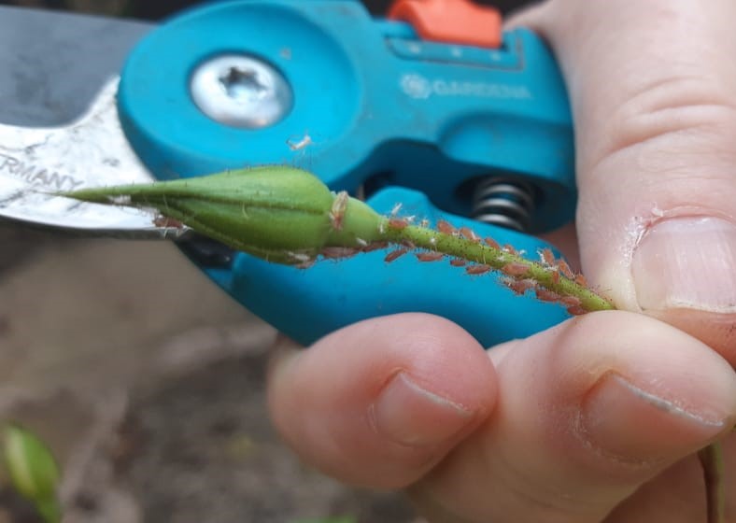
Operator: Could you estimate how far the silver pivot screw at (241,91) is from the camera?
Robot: 18.2 cm
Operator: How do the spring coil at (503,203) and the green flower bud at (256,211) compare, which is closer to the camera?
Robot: the green flower bud
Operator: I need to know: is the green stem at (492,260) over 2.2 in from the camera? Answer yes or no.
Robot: yes
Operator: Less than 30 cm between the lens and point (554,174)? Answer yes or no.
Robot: yes
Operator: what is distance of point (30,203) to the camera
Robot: 16.1 cm
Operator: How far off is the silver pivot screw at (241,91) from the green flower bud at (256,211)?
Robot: 5.5 cm
